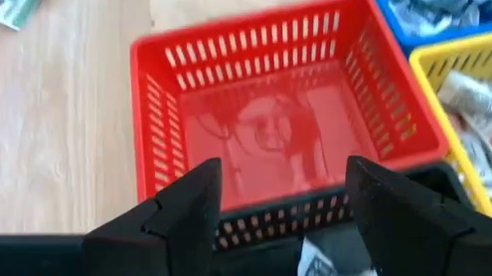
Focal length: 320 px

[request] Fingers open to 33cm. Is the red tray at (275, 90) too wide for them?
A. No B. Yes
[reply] A
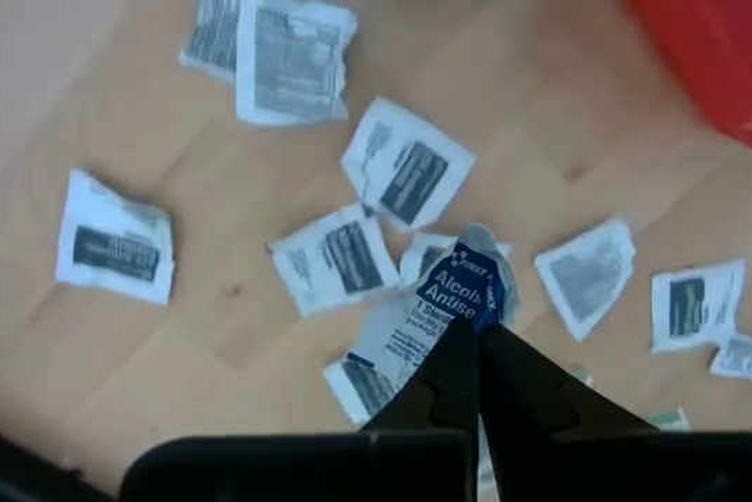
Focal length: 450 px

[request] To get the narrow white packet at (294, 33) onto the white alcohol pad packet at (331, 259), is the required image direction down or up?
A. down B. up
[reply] A
